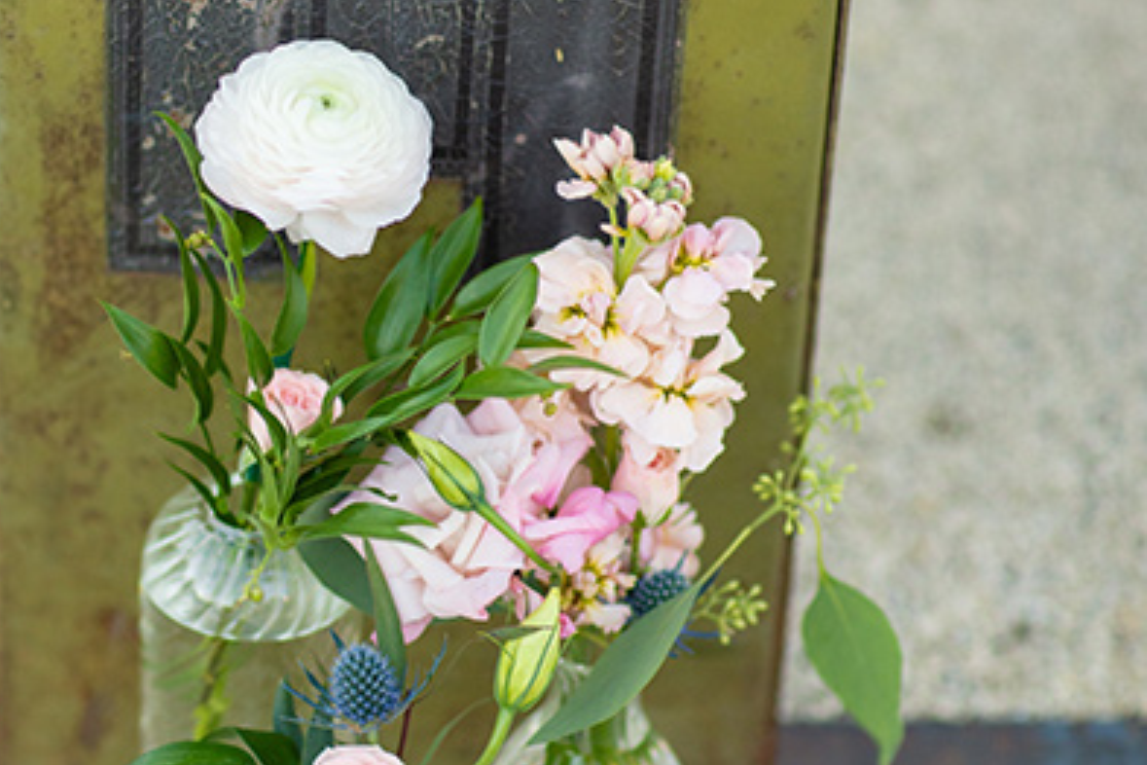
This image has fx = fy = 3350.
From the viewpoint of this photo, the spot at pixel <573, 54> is 0.983 m away.
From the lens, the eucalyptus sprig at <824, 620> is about 0.988 m away.
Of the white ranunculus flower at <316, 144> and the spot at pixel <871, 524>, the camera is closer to the white ranunculus flower at <316, 144>.
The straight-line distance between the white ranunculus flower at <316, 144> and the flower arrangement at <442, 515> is 0.110 m.
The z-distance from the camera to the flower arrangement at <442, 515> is 0.923 m.
